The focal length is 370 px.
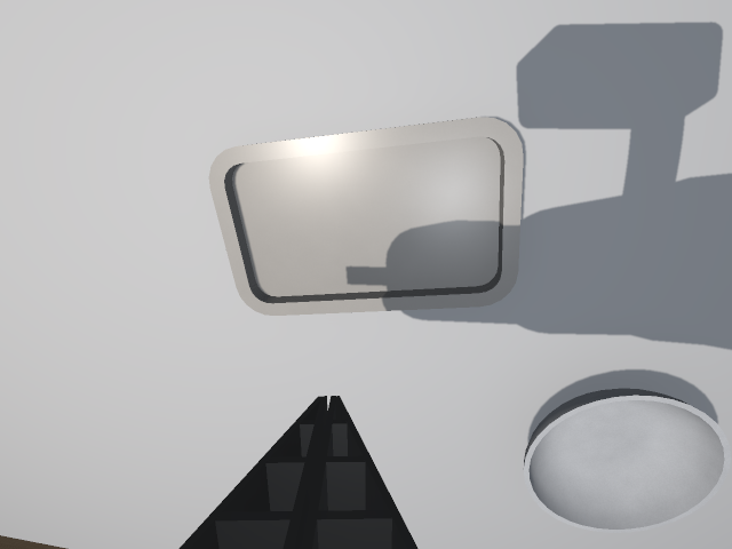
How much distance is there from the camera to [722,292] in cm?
18.5

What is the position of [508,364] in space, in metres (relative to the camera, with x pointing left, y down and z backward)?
(-0.084, 0.053, -0.216)

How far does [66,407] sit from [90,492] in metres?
0.09

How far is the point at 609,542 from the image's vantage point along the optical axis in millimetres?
261

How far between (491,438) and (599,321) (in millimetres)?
101

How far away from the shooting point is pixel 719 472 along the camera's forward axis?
19.5 cm

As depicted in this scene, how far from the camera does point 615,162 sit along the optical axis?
0.554 feet

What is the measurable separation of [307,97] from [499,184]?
10.0 centimetres

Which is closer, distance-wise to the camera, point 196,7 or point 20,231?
point 196,7

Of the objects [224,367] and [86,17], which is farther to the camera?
[224,367]

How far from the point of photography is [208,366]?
24.4 centimetres

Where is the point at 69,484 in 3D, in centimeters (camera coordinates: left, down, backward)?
(25.2, 17.8, -31.1)

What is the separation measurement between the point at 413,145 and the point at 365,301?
8.3cm

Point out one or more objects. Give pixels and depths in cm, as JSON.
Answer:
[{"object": "tray", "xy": [373, 219], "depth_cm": 18.9}]

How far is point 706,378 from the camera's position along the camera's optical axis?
204 millimetres

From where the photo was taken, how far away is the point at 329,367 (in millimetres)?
232

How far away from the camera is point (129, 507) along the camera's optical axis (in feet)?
1.03
